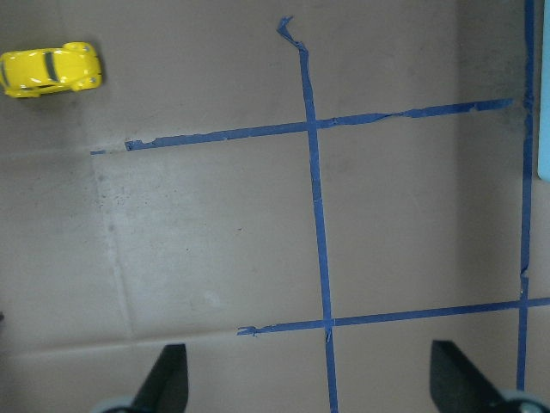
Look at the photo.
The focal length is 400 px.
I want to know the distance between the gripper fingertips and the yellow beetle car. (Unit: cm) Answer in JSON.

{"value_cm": 40.3}

